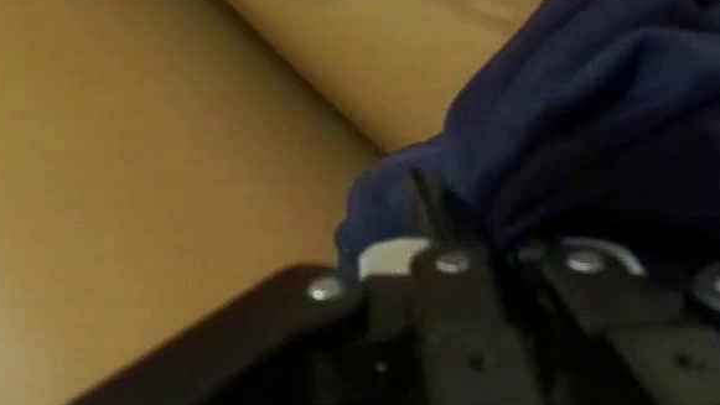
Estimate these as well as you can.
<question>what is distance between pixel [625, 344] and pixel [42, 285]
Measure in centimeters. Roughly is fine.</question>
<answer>56</answer>
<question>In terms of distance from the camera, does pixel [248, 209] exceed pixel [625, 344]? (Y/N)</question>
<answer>Y.</answer>
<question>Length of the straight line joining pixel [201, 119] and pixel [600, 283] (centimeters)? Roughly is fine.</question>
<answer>67</answer>
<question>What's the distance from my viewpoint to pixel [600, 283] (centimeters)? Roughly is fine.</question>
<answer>13</answer>
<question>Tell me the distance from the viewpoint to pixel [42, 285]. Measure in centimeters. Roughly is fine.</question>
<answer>61</answer>
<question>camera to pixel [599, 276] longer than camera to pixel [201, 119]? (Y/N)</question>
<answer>N.</answer>
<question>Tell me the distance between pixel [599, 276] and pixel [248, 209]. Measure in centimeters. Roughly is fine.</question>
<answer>62</answer>
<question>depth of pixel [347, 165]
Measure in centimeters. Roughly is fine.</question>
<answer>82</answer>
